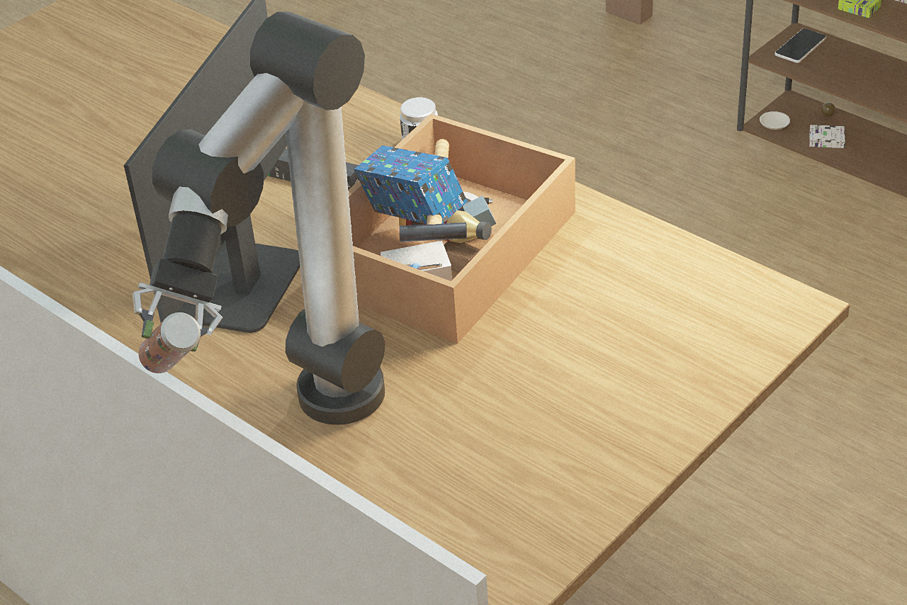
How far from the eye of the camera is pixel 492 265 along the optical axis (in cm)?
260.8

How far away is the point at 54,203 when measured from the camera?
294.8 centimetres

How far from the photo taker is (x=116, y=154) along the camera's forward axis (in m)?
3.060

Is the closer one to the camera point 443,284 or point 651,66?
point 443,284

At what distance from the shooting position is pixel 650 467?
7.732ft

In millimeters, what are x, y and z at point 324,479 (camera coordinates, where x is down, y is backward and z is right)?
(236, -2104, -172)

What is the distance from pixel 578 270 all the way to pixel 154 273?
85.3cm

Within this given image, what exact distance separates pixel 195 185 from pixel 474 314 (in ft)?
2.064

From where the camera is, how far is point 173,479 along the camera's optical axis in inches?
95.49

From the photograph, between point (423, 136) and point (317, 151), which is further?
point (423, 136)

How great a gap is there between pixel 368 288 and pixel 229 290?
255 millimetres

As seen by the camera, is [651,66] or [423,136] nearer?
[423,136]

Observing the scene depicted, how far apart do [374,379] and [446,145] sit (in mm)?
546

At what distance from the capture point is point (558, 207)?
276.7 cm

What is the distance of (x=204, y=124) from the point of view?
2488mm

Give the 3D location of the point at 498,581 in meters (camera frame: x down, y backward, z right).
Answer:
(0.391, -2.209, 0.063)

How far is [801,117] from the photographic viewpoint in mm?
4503
